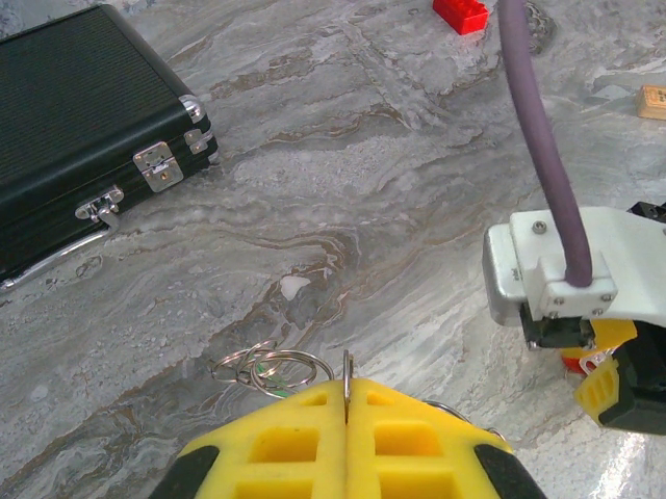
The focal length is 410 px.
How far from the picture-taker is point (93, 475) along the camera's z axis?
9.43 inches

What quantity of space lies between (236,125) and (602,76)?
36.8cm

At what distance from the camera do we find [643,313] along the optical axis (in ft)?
0.46

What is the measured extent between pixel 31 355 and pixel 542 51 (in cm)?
53.7

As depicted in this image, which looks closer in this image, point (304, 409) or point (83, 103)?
point (304, 409)

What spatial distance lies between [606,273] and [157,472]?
0.836ft

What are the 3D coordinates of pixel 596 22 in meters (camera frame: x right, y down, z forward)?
(0.291, -0.257, 0.454)

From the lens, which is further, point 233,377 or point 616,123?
point 616,123

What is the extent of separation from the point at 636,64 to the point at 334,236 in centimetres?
36.9

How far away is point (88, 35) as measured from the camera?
1.173 ft

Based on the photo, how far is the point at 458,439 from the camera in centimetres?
6.5

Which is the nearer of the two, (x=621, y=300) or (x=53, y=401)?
(x=621, y=300)

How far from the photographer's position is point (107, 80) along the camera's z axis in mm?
323

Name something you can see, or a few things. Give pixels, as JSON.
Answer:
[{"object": "keyring", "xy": [269, 369]}]

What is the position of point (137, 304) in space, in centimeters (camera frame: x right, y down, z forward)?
(-14.6, 3.9, 29.6)

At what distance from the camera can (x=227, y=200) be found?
34.2cm

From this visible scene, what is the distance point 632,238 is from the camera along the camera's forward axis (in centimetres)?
15.6

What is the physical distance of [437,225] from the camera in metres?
0.32
